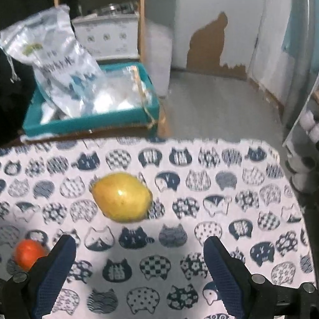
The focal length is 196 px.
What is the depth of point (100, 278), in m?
0.233
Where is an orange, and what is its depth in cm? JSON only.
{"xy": [29, 252], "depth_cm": 21.0}
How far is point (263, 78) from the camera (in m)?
1.187
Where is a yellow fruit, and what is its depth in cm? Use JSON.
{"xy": [121, 201], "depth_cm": 23.8}
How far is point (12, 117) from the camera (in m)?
0.599
